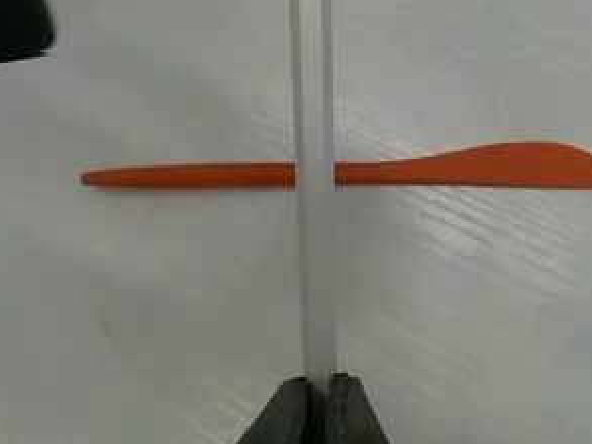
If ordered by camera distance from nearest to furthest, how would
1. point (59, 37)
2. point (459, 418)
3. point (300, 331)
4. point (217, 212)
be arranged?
1. point (459, 418)
2. point (300, 331)
3. point (217, 212)
4. point (59, 37)

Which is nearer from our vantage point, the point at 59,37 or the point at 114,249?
the point at 114,249

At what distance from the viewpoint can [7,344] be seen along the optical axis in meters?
0.30

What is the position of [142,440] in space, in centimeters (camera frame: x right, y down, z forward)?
(-5.3, 7.7, 27.7)

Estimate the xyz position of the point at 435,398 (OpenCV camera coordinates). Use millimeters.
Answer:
(43, 55, 244)

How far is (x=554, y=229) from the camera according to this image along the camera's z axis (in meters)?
0.24

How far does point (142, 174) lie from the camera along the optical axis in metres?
0.29

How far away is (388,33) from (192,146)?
79mm

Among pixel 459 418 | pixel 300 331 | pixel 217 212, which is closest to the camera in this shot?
pixel 459 418

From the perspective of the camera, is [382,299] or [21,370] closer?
[382,299]

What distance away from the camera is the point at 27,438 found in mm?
294

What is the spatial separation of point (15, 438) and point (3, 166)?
0.10 metres

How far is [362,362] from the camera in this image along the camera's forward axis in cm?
25.4

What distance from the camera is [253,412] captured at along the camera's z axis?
0.26 metres

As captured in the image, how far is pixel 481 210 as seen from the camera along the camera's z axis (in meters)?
0.25

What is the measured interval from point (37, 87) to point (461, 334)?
189mm

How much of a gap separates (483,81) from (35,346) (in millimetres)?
186

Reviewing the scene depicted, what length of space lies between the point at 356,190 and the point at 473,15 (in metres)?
0.07

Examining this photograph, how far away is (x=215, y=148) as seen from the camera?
287 millimetres

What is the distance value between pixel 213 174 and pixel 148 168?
1.03 inches

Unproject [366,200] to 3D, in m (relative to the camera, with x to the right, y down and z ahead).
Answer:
(0.023, -0.007, 0.264)

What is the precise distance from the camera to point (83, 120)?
31.0cm

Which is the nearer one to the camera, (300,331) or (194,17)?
(300,331)
